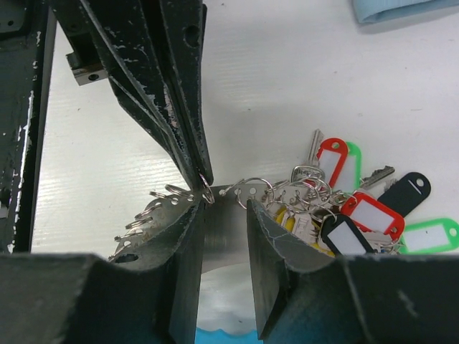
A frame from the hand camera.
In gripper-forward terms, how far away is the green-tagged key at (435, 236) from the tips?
0.8 cm
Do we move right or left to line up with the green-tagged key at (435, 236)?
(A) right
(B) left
(A)
